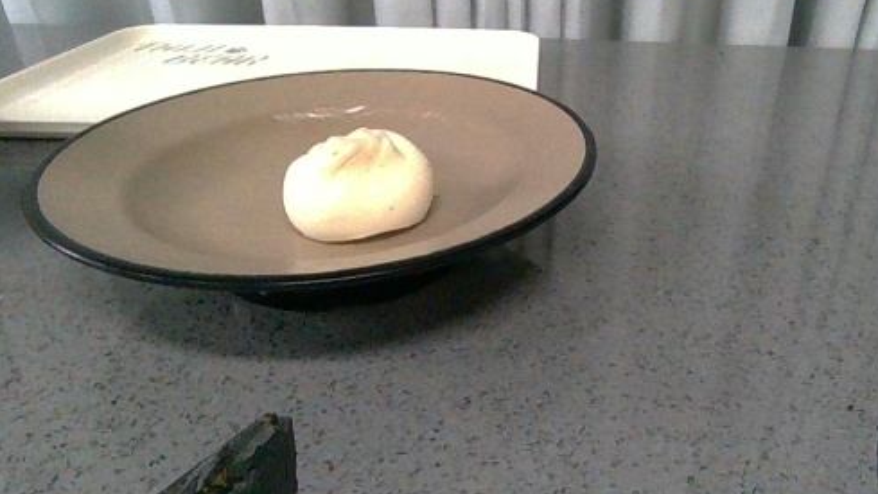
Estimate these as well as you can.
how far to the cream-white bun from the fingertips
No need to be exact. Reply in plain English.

Around 8 inches, I'd say.

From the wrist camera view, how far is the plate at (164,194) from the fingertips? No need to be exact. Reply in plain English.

11 inches, roughly.

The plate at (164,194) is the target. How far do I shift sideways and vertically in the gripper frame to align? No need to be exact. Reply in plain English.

Go 6 inches left and 2 inches down.

